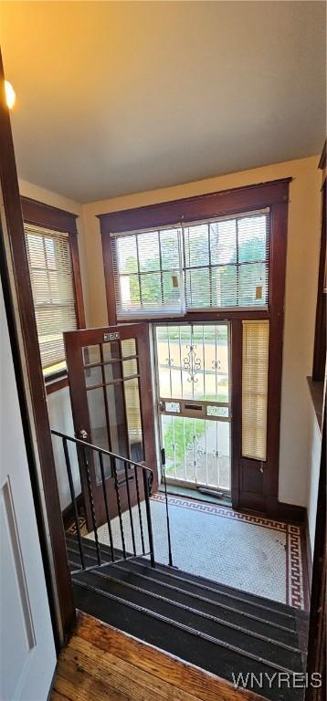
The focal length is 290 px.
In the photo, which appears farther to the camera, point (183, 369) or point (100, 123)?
point (183, 369)

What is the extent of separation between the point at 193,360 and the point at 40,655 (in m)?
2.45

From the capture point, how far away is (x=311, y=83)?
1.46 meters

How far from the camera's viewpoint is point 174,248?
2852 millimetres

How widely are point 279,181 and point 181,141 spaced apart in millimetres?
941

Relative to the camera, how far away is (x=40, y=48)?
121 centimetres

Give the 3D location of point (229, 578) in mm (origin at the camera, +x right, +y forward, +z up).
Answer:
(527, 2338, -1814)

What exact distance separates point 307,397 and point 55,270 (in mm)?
2599

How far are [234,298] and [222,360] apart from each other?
24.5 inches

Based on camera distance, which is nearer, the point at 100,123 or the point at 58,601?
the point at 58,601

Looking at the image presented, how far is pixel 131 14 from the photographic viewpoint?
1077 millimetres

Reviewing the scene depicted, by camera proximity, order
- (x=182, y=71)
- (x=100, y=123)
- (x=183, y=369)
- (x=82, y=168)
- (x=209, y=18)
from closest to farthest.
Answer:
(x=209, y=18)
(x=182, y=71)
(x=100, y=123)
(x=82, y=168)
(x=183, y=369)

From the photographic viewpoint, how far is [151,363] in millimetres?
3219

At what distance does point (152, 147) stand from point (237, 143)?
58 cm

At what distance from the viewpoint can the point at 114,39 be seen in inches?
46.3

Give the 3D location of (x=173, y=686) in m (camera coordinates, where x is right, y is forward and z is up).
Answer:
(0.03, 1.05, -1.20)

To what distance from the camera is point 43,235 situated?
104 inches

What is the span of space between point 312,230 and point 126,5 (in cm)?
190

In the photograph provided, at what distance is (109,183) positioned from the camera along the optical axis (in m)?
2.59

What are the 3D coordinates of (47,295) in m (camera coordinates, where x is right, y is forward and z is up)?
(-1.06, 2.70, 0.51)

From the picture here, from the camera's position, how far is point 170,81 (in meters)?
1.41

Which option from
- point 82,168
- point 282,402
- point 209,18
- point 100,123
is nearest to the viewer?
point 209,18
